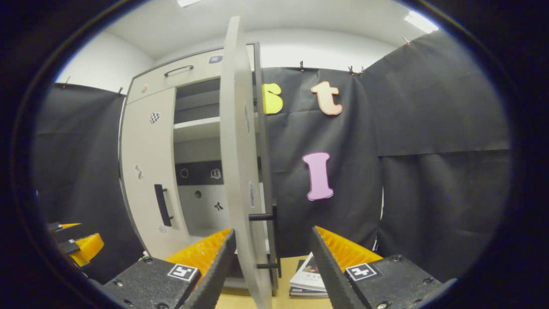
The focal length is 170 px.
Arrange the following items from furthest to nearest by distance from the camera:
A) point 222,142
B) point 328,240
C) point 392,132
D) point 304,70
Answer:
point 304,70 > point 392,132 > point 222,142 > point 328,240

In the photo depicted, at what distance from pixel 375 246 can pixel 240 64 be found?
57.91 inches

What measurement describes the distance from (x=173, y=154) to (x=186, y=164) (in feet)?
1.020

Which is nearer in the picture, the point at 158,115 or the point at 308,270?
the point at 158,115

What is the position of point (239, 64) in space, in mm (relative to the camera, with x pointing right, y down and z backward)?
(-47, -144, -190)

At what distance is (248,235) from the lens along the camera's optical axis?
155 millimetres

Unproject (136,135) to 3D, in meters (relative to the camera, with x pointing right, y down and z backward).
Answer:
(-0.458, -0.087, -0.392)

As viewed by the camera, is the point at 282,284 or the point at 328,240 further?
the point at 282,284

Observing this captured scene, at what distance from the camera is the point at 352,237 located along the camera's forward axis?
3.028 feet

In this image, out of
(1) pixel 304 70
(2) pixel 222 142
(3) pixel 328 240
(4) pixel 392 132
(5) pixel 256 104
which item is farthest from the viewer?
(1) pixel 304 70

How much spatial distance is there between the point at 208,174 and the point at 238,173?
0.602 m

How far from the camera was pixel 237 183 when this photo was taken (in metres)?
0.147

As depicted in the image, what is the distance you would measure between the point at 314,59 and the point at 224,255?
1.370 meters

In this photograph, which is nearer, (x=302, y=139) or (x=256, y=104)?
(x=256, y=104)

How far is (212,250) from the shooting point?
0.095 m

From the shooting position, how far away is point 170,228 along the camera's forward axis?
38.6cm

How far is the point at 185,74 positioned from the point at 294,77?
0.778 metres

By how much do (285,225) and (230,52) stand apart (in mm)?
991

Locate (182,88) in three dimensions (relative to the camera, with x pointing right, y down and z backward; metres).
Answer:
(-0.295, -0.254, -0.428)

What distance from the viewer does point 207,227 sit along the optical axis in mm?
676

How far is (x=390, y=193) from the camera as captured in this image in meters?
0.836

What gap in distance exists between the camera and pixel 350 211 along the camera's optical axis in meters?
0.926

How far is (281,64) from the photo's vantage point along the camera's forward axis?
1021mm
